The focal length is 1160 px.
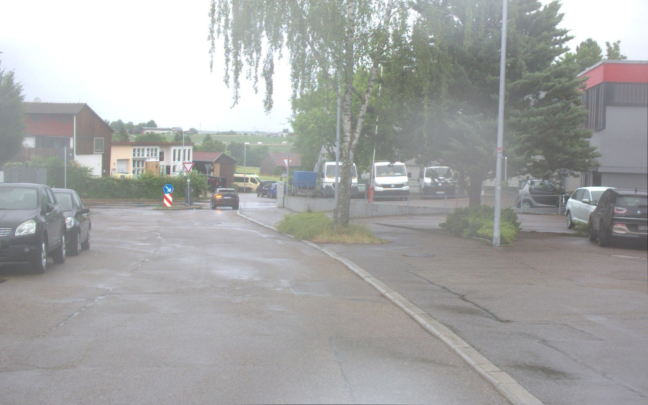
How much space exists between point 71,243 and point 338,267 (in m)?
5.30

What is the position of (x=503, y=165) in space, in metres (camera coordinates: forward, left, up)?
(32.29, -5.06, 0.91)

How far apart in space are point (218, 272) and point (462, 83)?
13975mm

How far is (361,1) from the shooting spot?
32740mm

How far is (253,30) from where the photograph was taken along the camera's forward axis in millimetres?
30557

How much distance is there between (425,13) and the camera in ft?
111

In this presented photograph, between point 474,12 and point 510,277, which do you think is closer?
point 510,277

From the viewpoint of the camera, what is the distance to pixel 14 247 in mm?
19880

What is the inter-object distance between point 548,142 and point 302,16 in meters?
7.92

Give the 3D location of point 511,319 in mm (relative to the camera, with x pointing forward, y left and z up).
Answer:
(13716, -2253, -1429)

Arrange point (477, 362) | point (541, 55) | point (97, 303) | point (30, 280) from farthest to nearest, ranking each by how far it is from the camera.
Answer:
point (541, 55) > point (30, 280) > point (97, 303) > point (477, 362)

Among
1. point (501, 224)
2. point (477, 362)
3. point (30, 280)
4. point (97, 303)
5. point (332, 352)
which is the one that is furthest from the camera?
point (501, 224)

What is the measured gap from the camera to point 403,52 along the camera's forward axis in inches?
1165

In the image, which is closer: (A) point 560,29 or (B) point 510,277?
(B) point 510,277

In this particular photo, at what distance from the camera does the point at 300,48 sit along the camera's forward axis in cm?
2989

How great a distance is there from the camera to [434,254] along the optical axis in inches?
1050

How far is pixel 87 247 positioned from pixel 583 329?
48.8 ft

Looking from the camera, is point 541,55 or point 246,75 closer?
point 246,75

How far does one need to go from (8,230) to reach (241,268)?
462cm

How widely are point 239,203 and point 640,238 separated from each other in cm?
5095

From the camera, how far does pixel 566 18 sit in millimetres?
33925

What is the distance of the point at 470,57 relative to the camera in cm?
3358

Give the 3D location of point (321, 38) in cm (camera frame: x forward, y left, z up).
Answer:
(3060, 1, 420)
